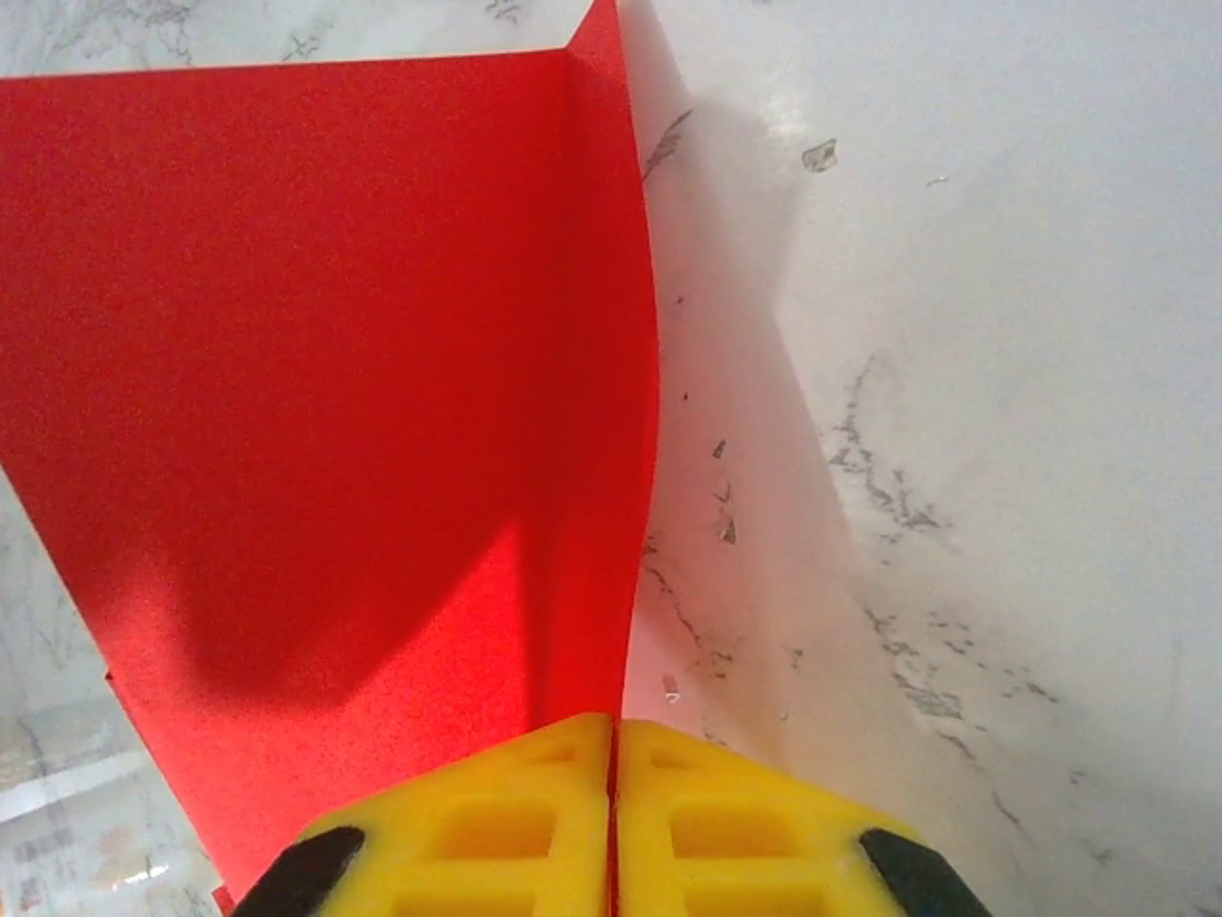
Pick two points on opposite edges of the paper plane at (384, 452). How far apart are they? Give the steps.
Actual span ≈ 9.3 cm
Endpoints: (21, 501), (657, 417)
Span in pixels = √((657 − 21)² + (501 − 417)²) = 642 px
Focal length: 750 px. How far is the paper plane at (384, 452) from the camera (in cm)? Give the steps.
Distance from the camera = focal length × actual span ÷ span in pixels = 750 × 9.3 ÷ 642 = 10.9 cm
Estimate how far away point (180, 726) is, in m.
0.12
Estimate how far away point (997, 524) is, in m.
0.07
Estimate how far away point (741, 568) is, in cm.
9.2
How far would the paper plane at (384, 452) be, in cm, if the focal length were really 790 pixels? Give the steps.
Distance from the camera = focal length × actual span ÷ span in pixels = 790 × 9.3 ÷ 642 = 11.4 cm
